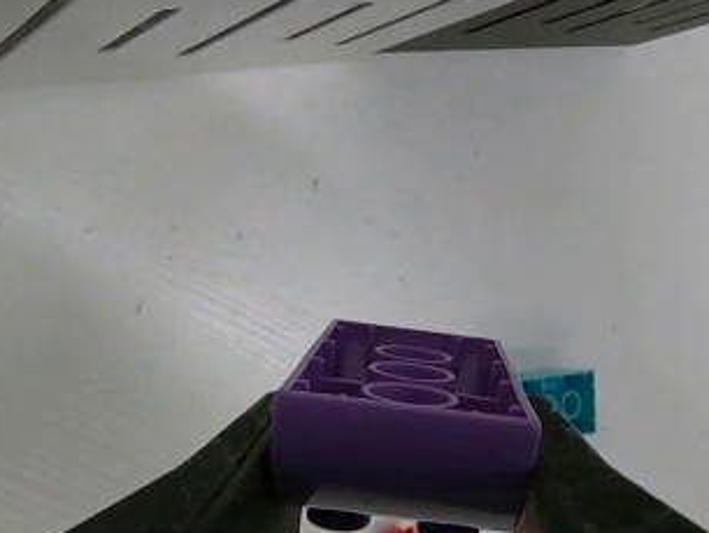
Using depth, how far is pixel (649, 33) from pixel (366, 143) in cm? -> My estimate is 17.4 cm.
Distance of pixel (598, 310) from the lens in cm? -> About 46.5 cm from the camera.
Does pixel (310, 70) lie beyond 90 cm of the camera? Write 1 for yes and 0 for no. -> 0
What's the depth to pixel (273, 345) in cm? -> Depth: 35.8 cm.
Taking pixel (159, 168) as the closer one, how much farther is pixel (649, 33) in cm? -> It's 12.0 cm farther away.
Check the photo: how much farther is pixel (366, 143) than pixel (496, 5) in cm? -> 7.5 cm more distance.
